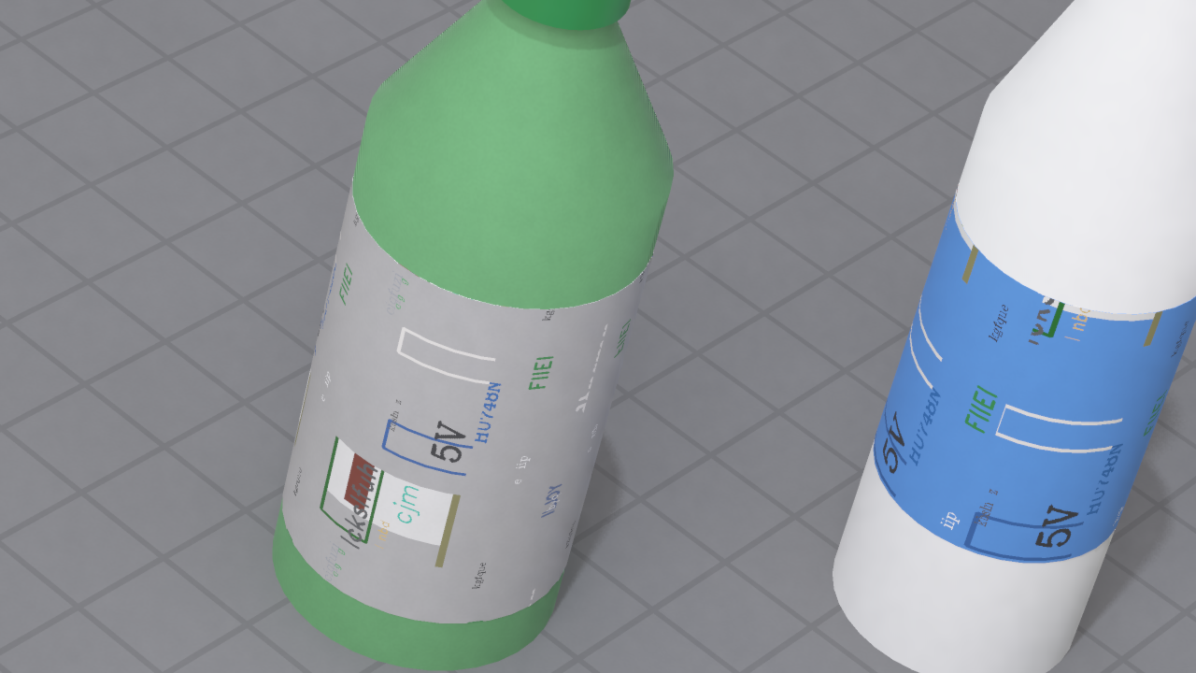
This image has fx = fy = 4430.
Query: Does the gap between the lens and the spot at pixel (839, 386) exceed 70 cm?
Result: yes
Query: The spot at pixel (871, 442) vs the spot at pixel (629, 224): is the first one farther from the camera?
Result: yes
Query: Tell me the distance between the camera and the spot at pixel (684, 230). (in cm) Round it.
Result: The camera sees the spot at pixel (684, 230) at a depth of 115 cm.
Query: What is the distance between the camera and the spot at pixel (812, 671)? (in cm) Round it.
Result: The range from the camera to the spot at pixel (812, 671) is 103 cm.
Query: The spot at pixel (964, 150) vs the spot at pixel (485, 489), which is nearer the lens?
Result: In the depth comparison of the spot at pixel (964, 150) and the spot at pixel (485, 489), the closer one is the spot at pixel (485, 489).
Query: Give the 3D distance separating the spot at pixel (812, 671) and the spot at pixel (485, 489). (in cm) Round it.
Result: The distance from the spot at pixel (812, 671) to the spot at pixel (485, 489) is 11 cm.
